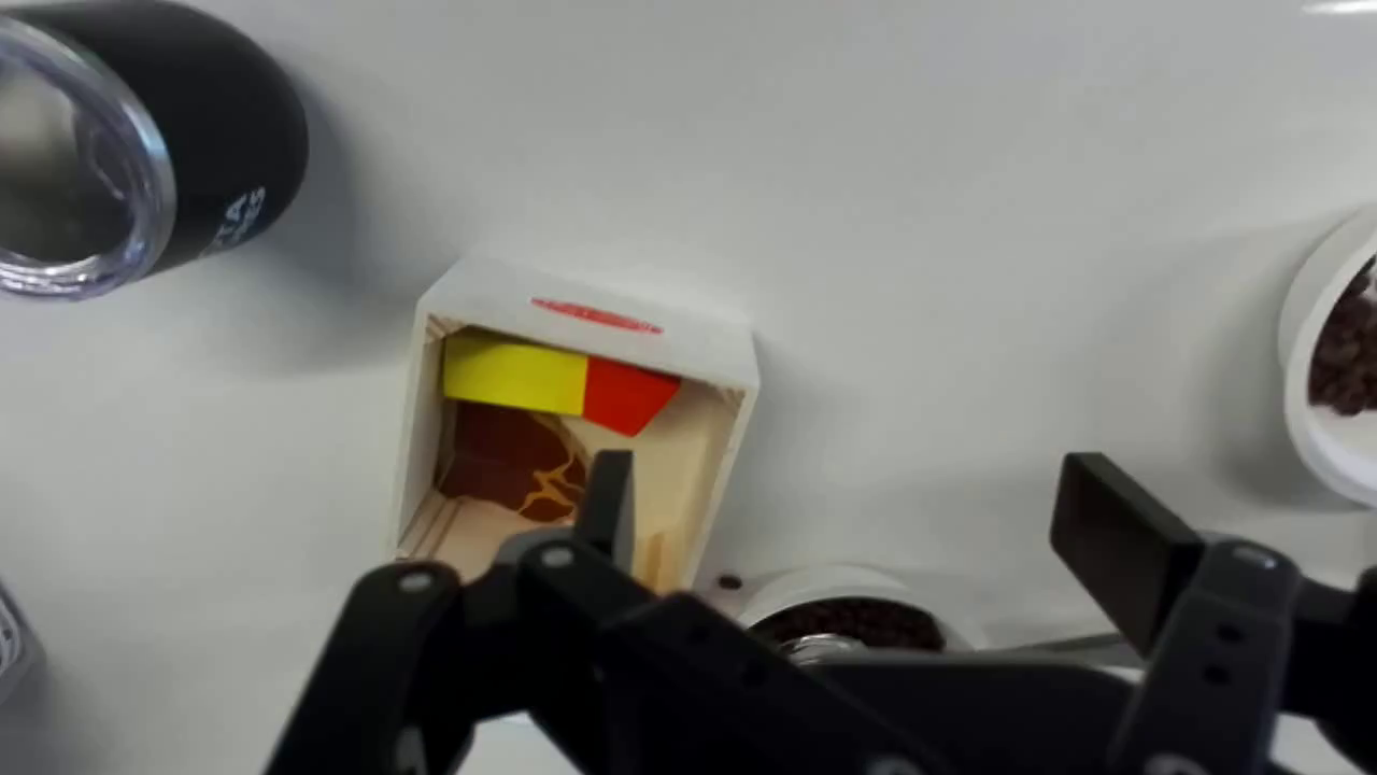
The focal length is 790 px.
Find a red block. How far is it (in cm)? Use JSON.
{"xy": [628, 391], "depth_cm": 33.7}
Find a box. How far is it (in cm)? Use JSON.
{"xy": [509, 299], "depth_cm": 30.7}
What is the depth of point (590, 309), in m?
0.32
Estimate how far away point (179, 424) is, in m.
0.38
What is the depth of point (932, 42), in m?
0.30
